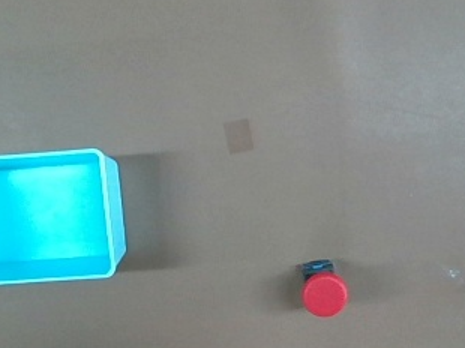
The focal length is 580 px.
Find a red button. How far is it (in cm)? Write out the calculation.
Position in the image: (326, 291)
Opposite edges: (303, 294), (347, 294)
Size in the image = 347 - 303 = 44 px
Actual size ~ 3.7 cm
Distance from the camera = focal length * actual size / size in the image = 580 * 3.7 / 44 = 48.8 cm
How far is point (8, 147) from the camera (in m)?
0.546
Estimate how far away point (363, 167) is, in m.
0.553
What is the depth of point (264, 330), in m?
0.572
